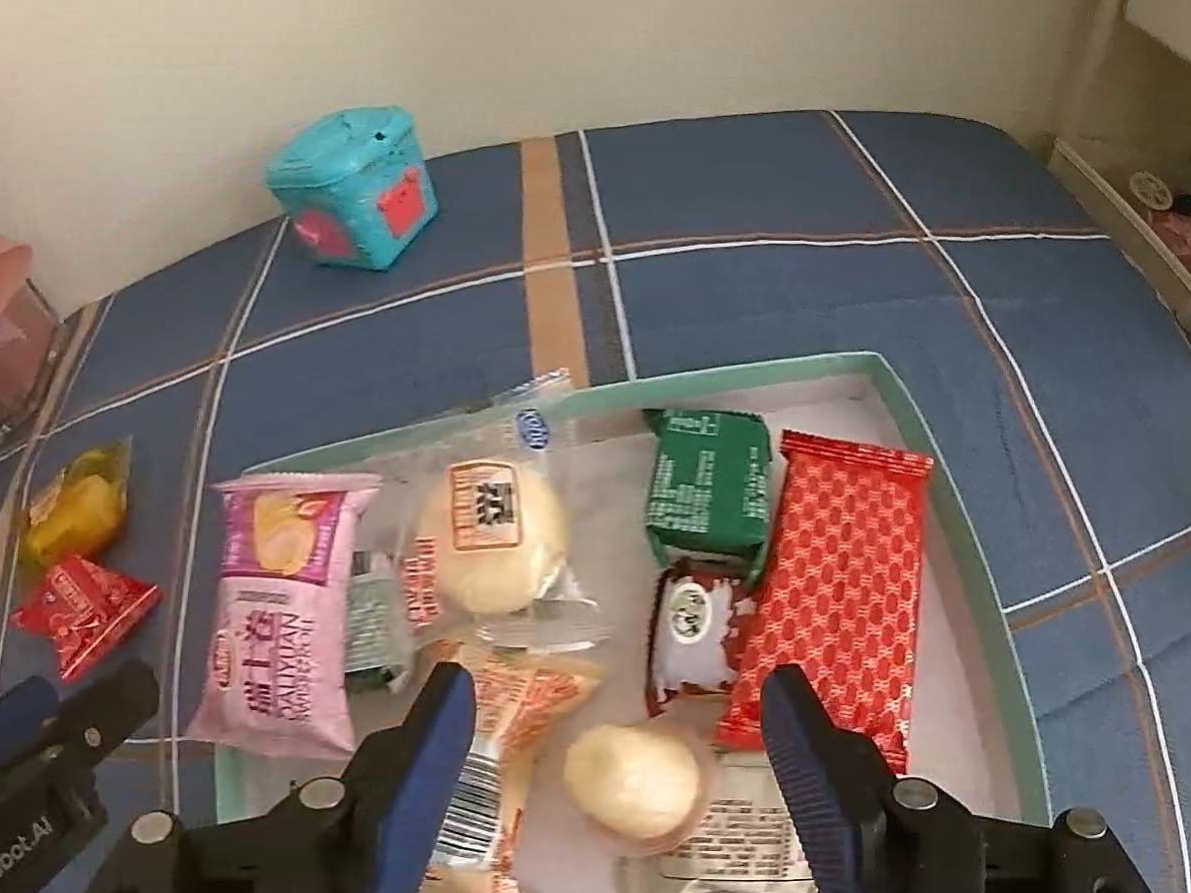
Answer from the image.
**The green pack seen at 706,483 or the teal toy box seen at 352,189, which one is longer in real life?**
the teal toy box

**For the mint-rimmed tray seen at 967,707, the stationary target, which direction must the pink roll pack seen at 287,598 be moved horizontally in the image?**
right

**Determine whether the red patterned pack seen at 831,588 must move left or right to become horizontally centred in the image.**
left

**quick one: does the mint-rimmed tray seen at 967,707 move right or left to get to the green pack seen at 706,483?**
left

**one word, left or right: which side of the mint-rimmed tray seen at 967,707 is the teal toy box seen at 352,189 on in the picture?**
left

**From the green pack seen at 706,483, is the teal toy box seen at 352,189 down or up in the frame?**
up

**Does the teal toy box seen at 352,189 lie closer to the camera than the mint-rimmed tray seen at 967,707, or farther from it?**
farther

